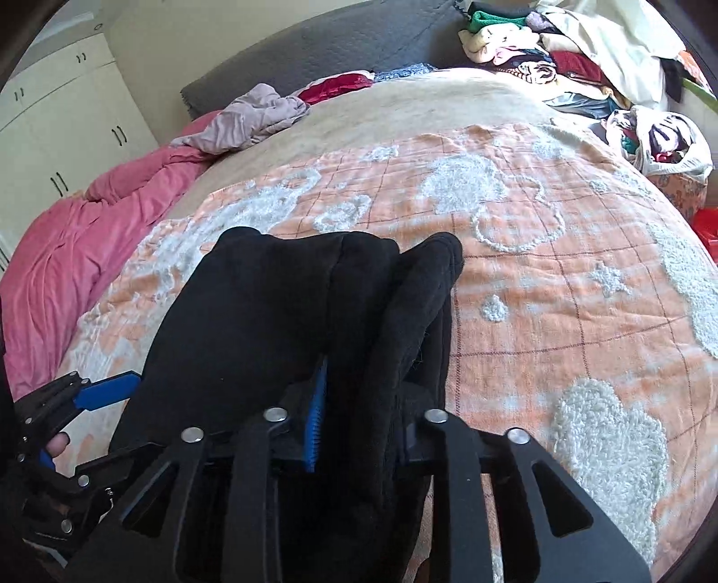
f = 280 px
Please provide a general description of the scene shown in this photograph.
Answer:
The photograph shows a bedroom in which a black gripper with blue parts is positioned around a dark, folded fabric item on a bed. The bed is covered with patterned and plain textiles, and assorted clothes are piled towards the back. Pale cupboards stand along the wall on the left.
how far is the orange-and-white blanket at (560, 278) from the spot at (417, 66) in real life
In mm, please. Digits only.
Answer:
1676
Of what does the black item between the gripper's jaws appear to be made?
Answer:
Soft, thick fabric.
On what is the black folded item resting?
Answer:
The black folded item is resting on the patterned peach and white bedcover.
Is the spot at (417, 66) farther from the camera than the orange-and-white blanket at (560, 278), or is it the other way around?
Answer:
spot at (417, 66)
